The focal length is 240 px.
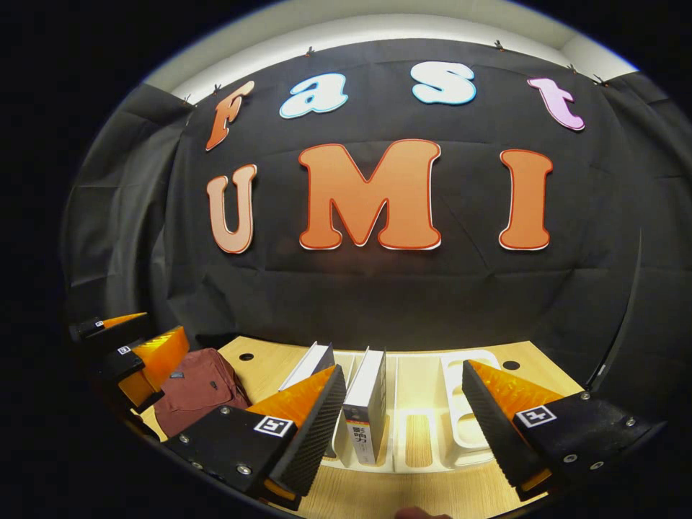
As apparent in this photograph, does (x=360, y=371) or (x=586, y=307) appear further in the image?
(x=586, y=307)

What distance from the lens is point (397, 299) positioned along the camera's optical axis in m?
0.597

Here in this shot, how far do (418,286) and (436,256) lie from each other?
10.1cm

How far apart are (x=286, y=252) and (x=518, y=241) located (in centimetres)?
61.5

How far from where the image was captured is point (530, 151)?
39.2cm

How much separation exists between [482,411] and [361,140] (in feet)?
1.996

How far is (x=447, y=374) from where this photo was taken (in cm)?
31.7

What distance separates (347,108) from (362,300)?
23.81 inches

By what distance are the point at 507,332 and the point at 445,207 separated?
48.3cm

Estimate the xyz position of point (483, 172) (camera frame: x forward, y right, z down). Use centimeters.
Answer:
(44.3, 30.8, -23.7)

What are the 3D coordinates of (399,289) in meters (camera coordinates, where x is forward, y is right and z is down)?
(0.585, 0.136, 0.087)

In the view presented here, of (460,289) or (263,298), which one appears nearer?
(460,289)

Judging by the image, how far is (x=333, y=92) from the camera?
0.522m

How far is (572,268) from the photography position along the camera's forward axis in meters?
0.429

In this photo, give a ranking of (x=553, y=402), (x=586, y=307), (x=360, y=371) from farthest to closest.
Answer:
(x=586, y=307), (x=360, y=371), (x=553, y=402)

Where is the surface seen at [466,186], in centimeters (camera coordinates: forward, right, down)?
(46.3, 26.9, -19.6)

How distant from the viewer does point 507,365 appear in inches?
19.12

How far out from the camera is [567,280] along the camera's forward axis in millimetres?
447

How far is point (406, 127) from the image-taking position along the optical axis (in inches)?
18.78

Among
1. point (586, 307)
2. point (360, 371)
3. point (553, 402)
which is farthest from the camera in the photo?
point (586, 307)

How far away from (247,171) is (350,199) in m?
0.354

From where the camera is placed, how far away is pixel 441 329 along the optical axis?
60.4cm
